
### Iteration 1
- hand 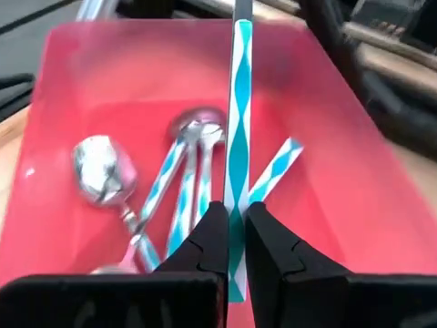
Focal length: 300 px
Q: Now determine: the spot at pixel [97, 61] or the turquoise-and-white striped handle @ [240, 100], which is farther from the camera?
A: the spot at pixel [97, 61]
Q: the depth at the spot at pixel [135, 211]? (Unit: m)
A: 0.188 metres
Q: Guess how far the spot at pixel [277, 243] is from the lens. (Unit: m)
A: 0.074 metres
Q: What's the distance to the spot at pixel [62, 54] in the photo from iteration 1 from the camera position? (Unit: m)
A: 0.199 metres
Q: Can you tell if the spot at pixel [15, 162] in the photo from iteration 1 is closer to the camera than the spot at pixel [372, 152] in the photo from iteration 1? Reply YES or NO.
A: NO

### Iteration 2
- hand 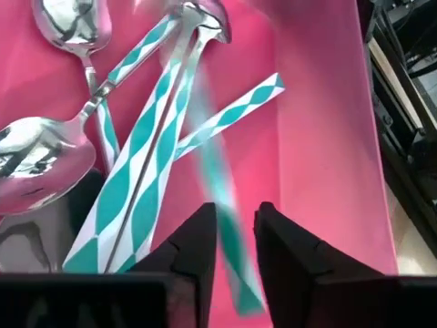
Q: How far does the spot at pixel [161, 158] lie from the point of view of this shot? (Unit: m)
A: 0.137 metres
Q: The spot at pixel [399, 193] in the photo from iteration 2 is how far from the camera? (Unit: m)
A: 0.287 metres
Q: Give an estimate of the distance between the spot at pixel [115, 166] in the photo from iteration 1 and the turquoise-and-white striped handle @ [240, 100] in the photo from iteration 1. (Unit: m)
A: 0.124 metres
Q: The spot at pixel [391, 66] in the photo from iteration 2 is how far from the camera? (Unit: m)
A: 0.324 metres
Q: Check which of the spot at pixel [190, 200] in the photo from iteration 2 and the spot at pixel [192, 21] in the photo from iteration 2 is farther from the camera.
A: the spot at pixel [192, 21] in the photo from iteration 2
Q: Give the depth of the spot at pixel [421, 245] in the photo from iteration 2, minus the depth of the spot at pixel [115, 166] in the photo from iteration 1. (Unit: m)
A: 0.096 metres
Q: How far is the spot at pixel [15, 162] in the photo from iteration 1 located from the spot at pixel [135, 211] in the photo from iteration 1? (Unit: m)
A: 0.100 metres
